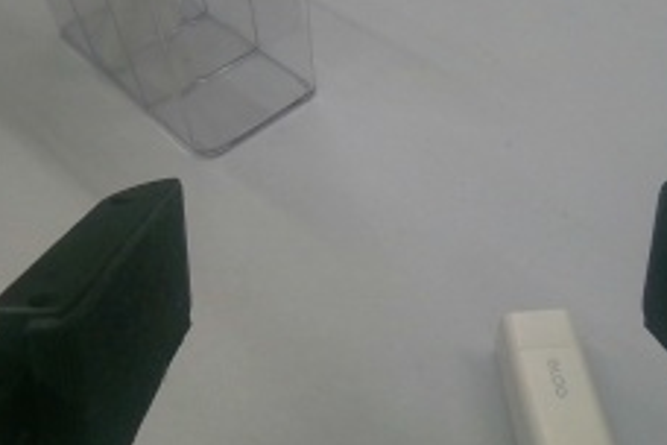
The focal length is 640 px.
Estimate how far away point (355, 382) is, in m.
0.18
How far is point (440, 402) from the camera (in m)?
0.18
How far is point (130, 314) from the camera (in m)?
0.07
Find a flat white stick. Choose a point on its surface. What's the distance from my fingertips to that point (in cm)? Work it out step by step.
Where the fingertips would meet: at (398, 212), depth ≈ 11.2 cm
Flat white stick: at (563, 420), depth ≈ 15.3 cm
Forward = object depth - fingertip depth = 15.3 - 11.2 = 4.1 cm
Right of the fingertips ≈ 4.3 cm
Down from the fingertips ≈ 5.2 cm
Distance = sqrt(forward^2 + right^2 + down^2) = sqrt(4.1^2 + 4.3^2 + 5.2^2) = 7.9 cm
